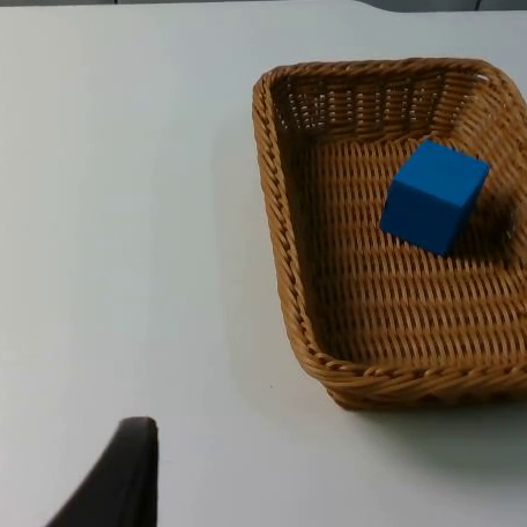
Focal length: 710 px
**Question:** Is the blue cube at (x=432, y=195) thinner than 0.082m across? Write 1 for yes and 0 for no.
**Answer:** 1

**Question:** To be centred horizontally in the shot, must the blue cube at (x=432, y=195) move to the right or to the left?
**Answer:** left

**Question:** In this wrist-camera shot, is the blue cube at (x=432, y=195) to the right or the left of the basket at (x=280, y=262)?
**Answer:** right

